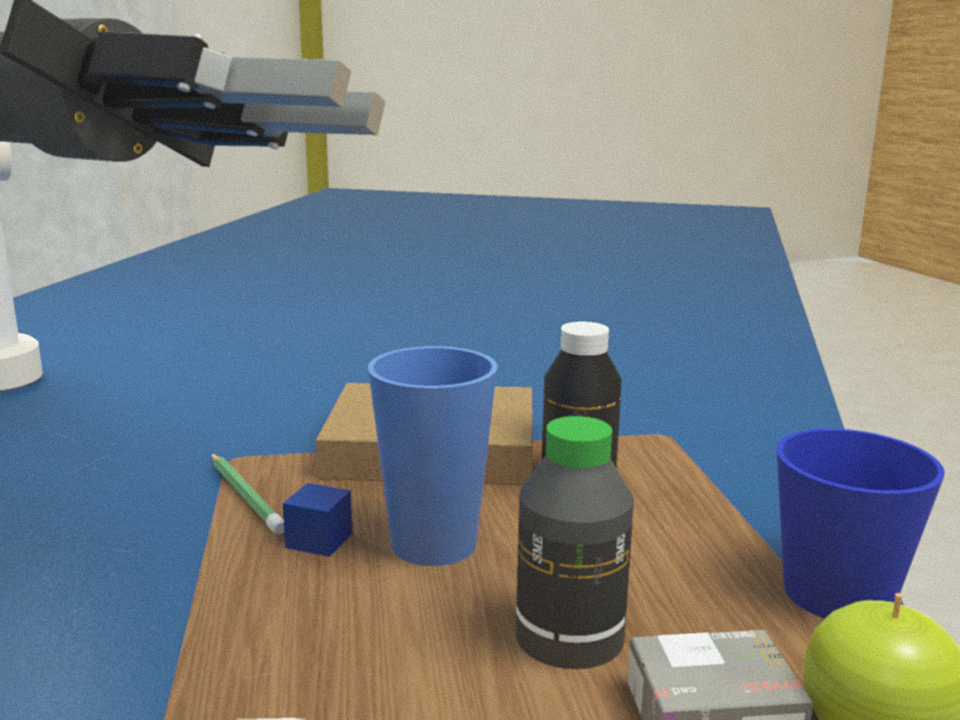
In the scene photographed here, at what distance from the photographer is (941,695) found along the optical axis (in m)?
0.362

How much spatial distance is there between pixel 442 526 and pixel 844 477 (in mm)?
225

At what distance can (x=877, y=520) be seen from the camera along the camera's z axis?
452 mm

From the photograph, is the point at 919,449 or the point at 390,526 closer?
the point at 919,449

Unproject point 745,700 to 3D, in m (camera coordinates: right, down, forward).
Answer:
(0.109, 0.140, 0.386)

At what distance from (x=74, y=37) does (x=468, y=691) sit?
0.328 metres

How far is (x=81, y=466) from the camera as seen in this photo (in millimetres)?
657

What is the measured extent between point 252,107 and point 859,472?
0.370 meters

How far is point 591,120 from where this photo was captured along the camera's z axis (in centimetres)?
402.8

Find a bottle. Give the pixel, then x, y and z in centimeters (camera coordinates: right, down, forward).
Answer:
(574, 549), at (4.3, 8.6, 42.4)

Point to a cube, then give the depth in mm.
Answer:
(317,519), 535 mm

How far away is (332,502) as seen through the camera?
21.33 inches

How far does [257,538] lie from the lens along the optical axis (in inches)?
22.05

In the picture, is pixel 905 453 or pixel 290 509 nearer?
pixel 905 453

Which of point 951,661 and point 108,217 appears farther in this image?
point 108,217

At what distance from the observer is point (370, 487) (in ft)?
2.055

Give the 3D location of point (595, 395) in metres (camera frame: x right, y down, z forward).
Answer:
(0.072, 0.022, 0.589)

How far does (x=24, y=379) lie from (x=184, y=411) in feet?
0.519

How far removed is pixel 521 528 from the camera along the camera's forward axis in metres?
0.443
